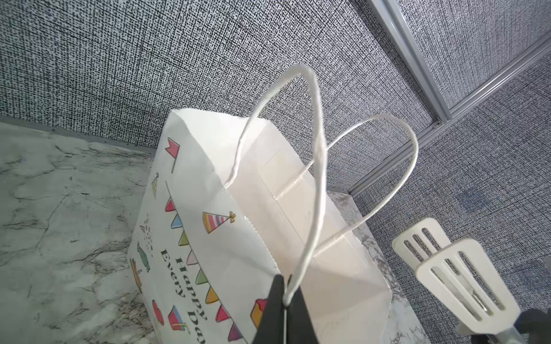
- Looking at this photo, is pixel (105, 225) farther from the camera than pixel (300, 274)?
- yes
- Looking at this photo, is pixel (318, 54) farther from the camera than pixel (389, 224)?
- no
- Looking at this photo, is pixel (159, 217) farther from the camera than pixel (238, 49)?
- no
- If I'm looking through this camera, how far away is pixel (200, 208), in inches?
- 5.5 inches
